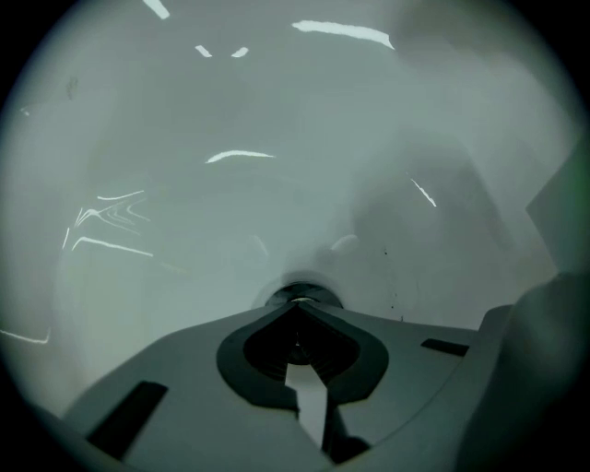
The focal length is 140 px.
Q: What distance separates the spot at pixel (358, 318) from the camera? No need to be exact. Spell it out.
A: three inches
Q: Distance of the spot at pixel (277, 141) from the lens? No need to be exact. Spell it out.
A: four inches
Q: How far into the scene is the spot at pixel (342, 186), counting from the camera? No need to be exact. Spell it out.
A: four inches
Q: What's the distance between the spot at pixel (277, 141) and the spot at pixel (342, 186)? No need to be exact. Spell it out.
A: three inches
